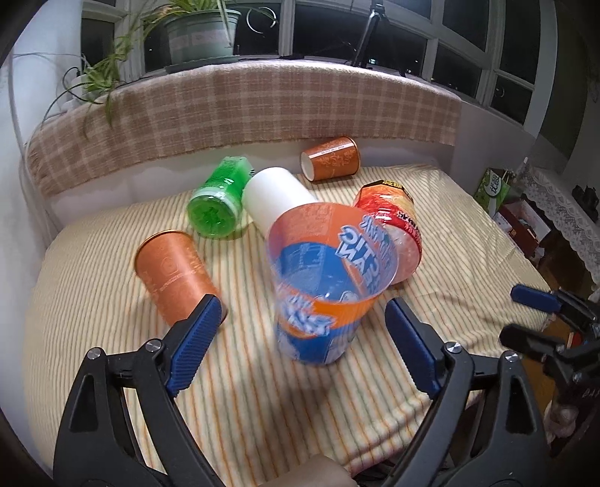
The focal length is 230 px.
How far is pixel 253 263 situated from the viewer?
0.255m

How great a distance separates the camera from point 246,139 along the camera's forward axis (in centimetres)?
34.4

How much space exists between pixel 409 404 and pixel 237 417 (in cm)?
14.6

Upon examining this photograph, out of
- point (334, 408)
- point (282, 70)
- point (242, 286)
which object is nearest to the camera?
point (334, 408)

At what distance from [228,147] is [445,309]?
1.266 feet

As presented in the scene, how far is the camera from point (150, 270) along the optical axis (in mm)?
168

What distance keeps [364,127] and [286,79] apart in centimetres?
17.3

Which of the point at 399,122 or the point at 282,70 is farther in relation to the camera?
the point at 399,122

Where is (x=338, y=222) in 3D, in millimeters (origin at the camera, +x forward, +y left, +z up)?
(119, -20, 8)

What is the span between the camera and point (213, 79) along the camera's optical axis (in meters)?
0.258

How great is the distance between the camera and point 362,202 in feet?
0.767

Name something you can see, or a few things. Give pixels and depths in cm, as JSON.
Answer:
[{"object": "striped cloth", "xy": [263, 405], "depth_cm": 15.0}]

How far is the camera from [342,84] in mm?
316

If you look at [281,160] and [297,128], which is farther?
[281,160]

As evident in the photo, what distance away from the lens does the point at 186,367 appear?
0.069 m

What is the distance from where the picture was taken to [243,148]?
353mm

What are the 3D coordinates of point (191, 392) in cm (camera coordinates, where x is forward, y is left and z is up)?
(14.9, 9.3, -13.3)

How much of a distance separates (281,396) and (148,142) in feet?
1.249
